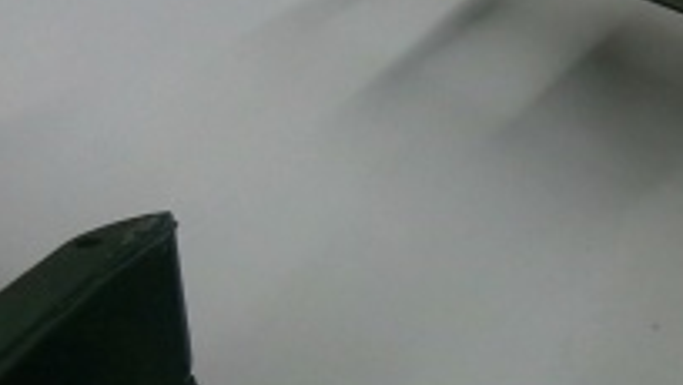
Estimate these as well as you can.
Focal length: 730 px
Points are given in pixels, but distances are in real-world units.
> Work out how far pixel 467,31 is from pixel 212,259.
~13.3 cm.
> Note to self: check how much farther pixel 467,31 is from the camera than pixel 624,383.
~11.0 cm.
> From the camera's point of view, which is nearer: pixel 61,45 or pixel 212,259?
Pixel 212,259.
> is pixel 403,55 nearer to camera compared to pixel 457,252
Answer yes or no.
No.
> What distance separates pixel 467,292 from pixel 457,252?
~1.5 cm.
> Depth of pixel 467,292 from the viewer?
~20.7 cm.
